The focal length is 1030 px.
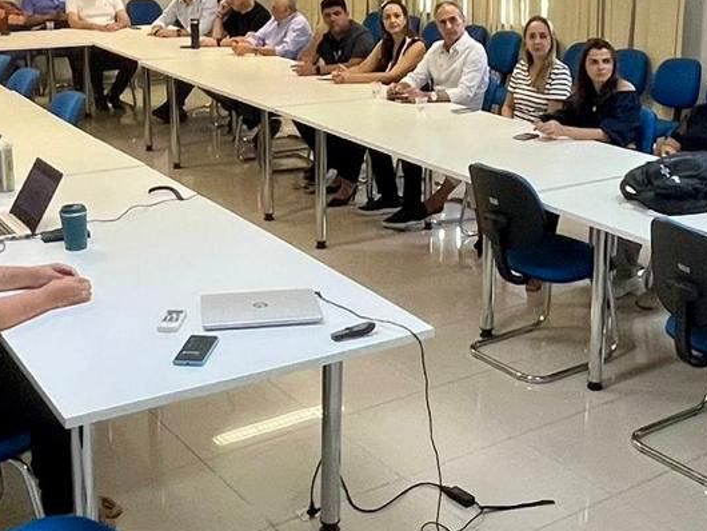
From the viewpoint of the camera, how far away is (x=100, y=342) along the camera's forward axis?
2.68 meters

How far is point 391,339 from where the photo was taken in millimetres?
2660

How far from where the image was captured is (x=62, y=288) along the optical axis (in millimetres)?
2880

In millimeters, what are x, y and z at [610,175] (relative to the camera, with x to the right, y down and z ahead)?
(1096, -384, 4272)

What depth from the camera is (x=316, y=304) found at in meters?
2.83

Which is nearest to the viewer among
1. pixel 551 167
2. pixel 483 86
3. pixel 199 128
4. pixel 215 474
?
pixel 215 474

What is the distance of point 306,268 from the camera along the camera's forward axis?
322cm

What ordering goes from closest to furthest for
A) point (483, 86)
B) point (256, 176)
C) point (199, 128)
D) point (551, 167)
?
point (551, 167) < point (483, 86) < point (256, 176) < point (199, 128)

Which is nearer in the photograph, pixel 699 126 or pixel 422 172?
pixel 699 126

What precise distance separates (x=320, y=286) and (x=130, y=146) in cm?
563

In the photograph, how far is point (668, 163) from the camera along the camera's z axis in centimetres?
375

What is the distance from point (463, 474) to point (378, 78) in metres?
3.80

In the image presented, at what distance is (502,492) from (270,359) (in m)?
1.05

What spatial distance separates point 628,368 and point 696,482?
0.89 m

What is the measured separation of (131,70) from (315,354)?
299 inches

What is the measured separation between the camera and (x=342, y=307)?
288 cm

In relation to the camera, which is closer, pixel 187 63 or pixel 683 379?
pixel 683 379

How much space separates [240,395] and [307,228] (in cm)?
220

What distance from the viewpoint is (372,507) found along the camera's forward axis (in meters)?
3.18

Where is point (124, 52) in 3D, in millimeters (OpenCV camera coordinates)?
(-1660, -1585, 7932)

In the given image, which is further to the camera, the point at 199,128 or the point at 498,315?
the point at 199,128

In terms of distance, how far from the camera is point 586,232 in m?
5.53

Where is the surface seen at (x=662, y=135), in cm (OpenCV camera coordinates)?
(162, -68, 521)
